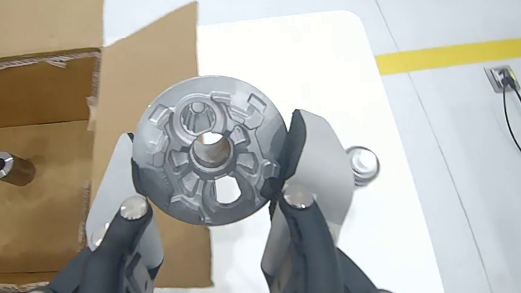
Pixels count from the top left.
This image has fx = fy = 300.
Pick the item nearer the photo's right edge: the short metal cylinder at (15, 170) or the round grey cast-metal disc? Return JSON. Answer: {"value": "the round grey cast-metal disc"}
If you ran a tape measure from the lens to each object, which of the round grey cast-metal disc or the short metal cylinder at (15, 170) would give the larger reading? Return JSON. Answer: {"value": "the short metal cylinder"}
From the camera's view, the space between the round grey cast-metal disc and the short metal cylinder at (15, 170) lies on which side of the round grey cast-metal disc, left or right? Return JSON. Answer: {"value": "left"}
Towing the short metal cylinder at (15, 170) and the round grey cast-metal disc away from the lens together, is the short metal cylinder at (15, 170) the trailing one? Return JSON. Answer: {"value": "no"}
